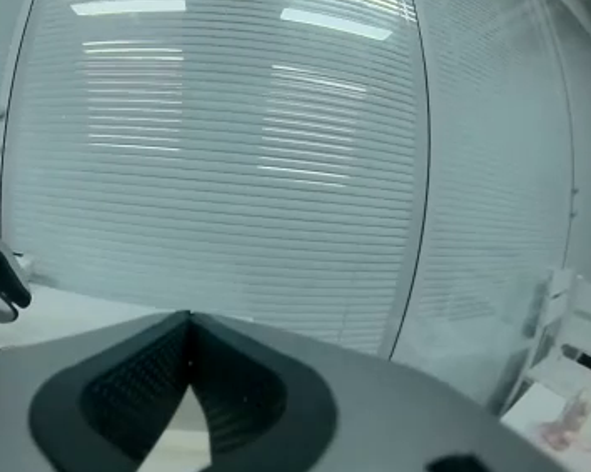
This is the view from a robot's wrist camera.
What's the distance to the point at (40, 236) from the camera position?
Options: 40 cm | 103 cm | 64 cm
40 cm
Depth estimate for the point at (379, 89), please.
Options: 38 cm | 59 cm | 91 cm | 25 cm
59 cm
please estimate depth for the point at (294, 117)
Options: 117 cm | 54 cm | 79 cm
54 cm
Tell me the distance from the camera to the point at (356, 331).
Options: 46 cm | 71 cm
71 cm
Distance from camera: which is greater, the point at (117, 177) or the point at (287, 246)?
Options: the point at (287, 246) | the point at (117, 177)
the point at (287, 246)
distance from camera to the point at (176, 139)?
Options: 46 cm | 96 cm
46 cm
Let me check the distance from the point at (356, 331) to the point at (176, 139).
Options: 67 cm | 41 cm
67 cm
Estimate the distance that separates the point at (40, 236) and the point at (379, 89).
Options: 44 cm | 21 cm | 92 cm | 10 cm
92 cm
